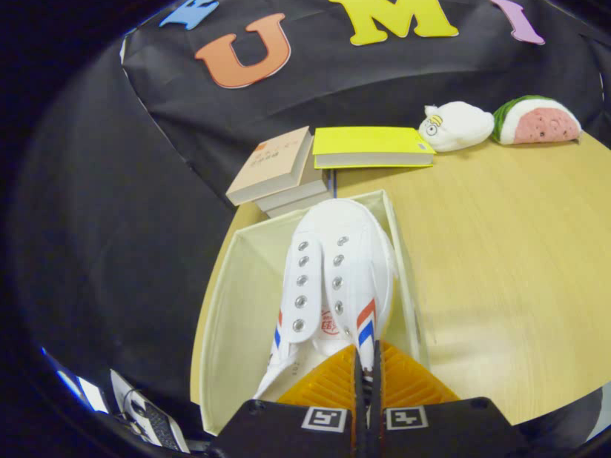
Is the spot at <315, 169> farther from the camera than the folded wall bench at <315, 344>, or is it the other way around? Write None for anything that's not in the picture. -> None
